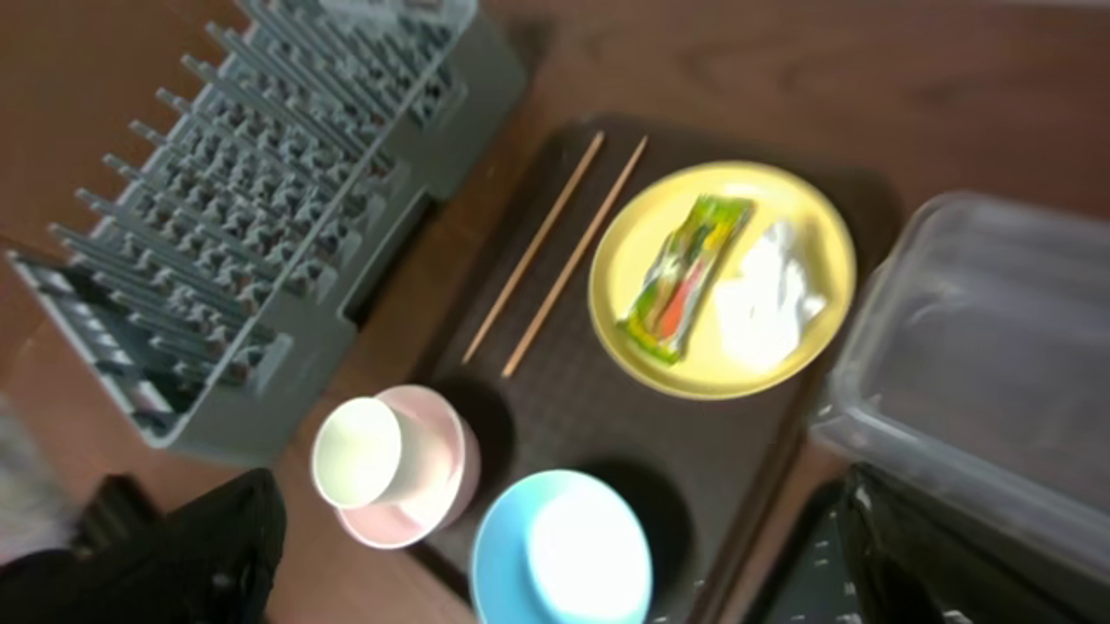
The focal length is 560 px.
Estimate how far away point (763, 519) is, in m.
0.356
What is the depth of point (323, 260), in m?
0.493
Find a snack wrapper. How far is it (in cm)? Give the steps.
Position in the image: (656, 323)
Edges: (645, 350), (721, 198)
Apparent size = sqrt((721 - 645)^2 + (350 - 198)^2) = 170 px
Real size ≈ 13.4 cm
Distance from the camera = focal length * real size / apparent size = 560 * 13.4 / 170 = 44.1 cm
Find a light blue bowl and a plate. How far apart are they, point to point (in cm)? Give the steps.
Light blue bowl: pixel (561, 562), depth ≈ 39.1 cm
Plate: pixel (706, 375), depth ≈ 40.0 cm
Offset across the image ≈ 16.6 cm
Depth offset = 40.0 - 39.1 = 0.9 cm
Distance = sqrt(offset across the image^2 + depth offset^2) = sqrt(16.6^2 + 0.9^2) = 16.6 cm
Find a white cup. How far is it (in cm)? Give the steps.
Position in the image: (378, 453)
Edges: (312, 459), (446, 440)
Apparent size = sqrt((446 - 312)^2 + (459 - 440)^2) = 135 px
Real size ≈ 9.6 cm
Distance from the camera = focal length * real size / apparent size = 560 * 9.6 / 135 = 39.8 cm
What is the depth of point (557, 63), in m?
0.586
